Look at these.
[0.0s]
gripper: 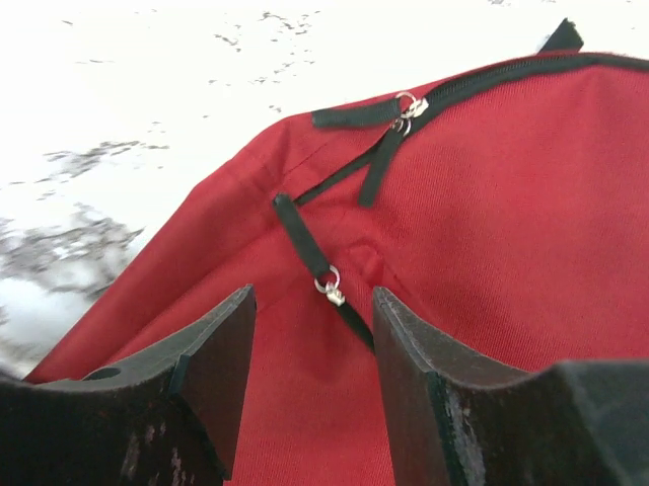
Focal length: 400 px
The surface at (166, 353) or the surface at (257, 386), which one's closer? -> surface at (166, 353)
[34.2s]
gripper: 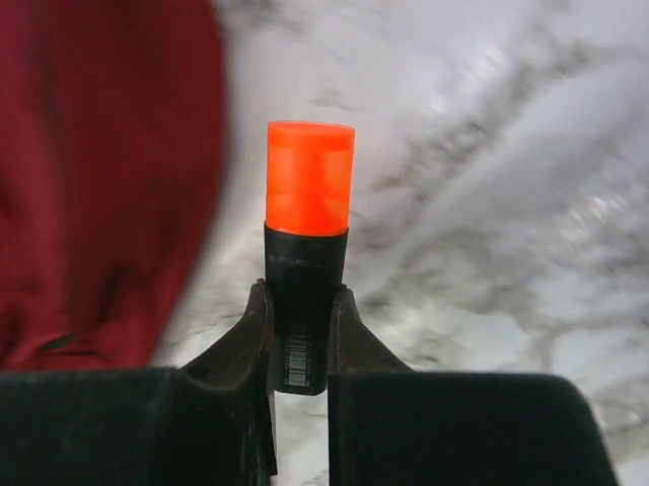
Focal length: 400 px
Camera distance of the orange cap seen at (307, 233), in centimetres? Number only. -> 12.3
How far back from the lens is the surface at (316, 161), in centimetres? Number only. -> 11.4
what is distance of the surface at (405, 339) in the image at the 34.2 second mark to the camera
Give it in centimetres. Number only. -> 20.6
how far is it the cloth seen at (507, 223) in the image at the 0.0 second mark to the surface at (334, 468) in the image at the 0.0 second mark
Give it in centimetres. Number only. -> 14.8
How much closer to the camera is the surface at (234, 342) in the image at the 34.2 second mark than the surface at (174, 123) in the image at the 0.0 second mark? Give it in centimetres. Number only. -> 15.4
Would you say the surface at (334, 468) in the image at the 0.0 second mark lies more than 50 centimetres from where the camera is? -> no
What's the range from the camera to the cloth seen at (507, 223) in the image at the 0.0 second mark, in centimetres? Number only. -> 19.9
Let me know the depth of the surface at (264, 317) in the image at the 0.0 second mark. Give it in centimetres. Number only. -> 20.9
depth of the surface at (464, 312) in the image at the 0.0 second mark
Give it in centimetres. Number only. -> 20.1
